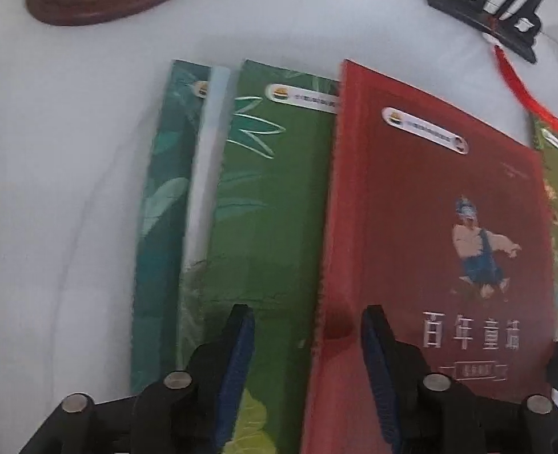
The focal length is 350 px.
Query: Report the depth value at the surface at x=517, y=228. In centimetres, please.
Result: 17.2 cm
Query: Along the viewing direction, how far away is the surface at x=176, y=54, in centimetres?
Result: 18.4 cm
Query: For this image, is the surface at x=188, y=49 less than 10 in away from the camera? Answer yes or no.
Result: Yes
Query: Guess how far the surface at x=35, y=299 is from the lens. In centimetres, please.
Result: 12.9 cm
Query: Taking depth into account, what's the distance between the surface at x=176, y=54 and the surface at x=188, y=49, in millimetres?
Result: 8 mm
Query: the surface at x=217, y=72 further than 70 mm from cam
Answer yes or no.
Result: Yes
